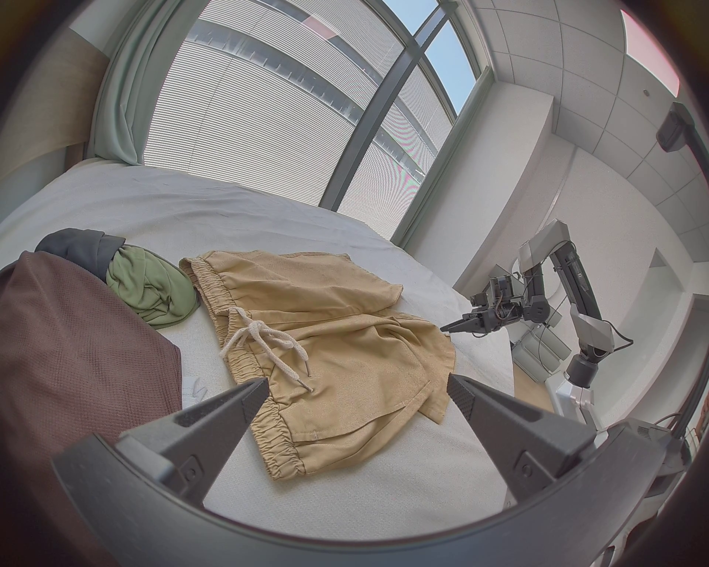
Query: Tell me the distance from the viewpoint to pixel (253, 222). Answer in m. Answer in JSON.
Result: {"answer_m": 0.514}
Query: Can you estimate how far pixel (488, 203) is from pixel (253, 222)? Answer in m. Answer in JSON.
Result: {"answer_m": 2.111}
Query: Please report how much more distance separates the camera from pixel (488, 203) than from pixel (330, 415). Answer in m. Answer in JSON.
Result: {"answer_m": 1.448}
